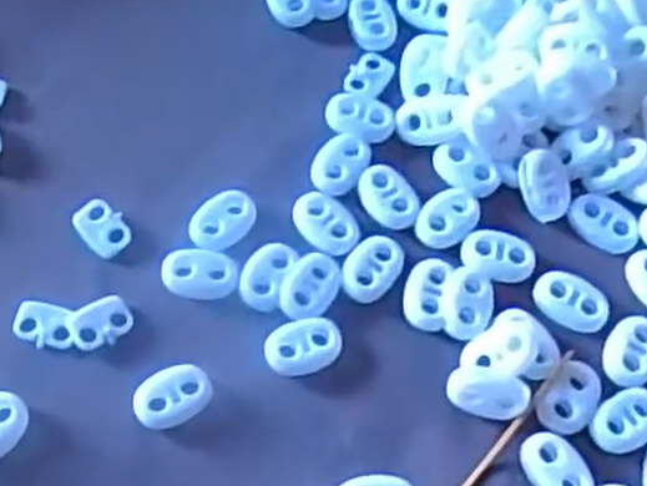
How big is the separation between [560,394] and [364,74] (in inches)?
4.82

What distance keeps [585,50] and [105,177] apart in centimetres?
15.6

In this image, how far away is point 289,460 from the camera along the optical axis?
0.879 feet

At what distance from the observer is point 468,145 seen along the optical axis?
31.3 cm

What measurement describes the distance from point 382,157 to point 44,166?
0.107 metres

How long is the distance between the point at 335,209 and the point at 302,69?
58 millimetres

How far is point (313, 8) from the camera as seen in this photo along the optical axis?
334 millimetres

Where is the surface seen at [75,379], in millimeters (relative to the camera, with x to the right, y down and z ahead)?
(-71, 39, 270)

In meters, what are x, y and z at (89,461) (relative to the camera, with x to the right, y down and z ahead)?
(-0.065, 0.060, 0.261)

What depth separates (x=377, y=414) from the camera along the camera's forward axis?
278 mm

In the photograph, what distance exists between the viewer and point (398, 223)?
0.304 meters

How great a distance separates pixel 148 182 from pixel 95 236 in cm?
2.6

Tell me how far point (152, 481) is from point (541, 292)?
0.128m

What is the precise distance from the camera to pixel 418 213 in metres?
0.304

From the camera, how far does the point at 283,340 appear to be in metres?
0.280

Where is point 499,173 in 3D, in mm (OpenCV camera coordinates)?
(55, -22, 315)

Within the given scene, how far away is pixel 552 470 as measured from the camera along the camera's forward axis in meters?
0.273

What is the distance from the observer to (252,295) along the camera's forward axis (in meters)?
0.286
